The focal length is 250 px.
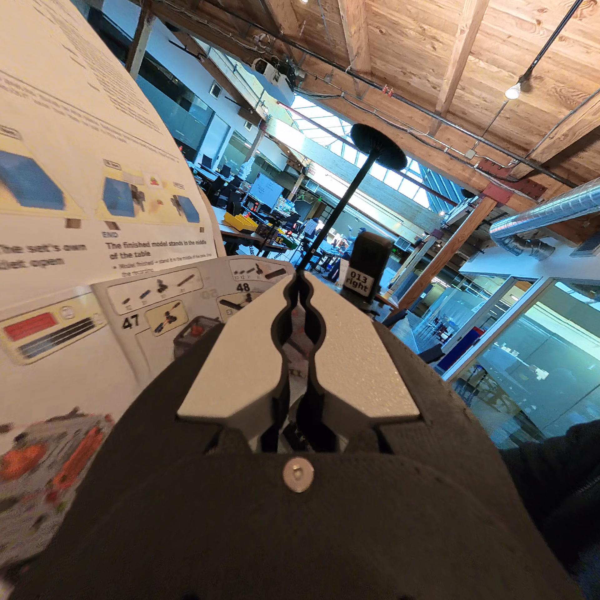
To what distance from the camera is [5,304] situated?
105mm

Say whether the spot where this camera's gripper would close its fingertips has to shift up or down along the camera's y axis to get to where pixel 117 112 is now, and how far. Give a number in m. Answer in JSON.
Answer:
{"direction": "up", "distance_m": 0.132}

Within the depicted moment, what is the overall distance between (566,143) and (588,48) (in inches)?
29.41

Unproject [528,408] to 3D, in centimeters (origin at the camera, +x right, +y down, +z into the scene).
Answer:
(229.2, 108.9, 252.4)

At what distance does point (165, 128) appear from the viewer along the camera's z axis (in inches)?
10.30

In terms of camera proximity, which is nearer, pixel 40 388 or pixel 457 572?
pixel 457 572

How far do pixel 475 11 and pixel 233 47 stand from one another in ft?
13.562

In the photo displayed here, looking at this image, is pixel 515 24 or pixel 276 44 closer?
pixel 515 24

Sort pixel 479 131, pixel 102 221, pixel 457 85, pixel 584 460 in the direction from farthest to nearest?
1. pixel 479 131
2. pixel 457 85
3. pixel 584 460
4. pixel 102 221

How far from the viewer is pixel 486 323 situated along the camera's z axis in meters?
4.745

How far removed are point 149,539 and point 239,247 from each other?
3.833 metres

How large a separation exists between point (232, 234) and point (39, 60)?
101.82 inches

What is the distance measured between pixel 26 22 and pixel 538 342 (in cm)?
417.1

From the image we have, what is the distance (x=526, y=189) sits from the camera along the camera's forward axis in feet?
11.115

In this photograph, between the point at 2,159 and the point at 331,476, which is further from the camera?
the point at 2,159

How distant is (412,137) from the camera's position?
12.380 feet

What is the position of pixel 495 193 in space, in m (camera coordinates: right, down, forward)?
(2.738, -1.488, 3.521)

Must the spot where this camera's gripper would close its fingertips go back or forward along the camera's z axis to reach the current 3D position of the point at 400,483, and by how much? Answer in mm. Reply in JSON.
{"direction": "back", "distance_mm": 104}

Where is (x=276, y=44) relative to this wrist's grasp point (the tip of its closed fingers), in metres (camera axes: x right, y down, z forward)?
(-0.391, -4.164, 3.961)

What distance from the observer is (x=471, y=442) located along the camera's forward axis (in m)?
0.058

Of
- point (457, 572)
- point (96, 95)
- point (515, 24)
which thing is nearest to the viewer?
point (457, 572)

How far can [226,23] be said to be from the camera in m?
4.345

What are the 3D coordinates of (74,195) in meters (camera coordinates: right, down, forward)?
(-0.128, -0.059, 0.142)

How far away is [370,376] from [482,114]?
441.4 centimetres

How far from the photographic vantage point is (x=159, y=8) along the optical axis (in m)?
4.747

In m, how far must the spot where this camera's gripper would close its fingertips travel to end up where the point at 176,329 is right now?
0.112

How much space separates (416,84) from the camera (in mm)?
3335
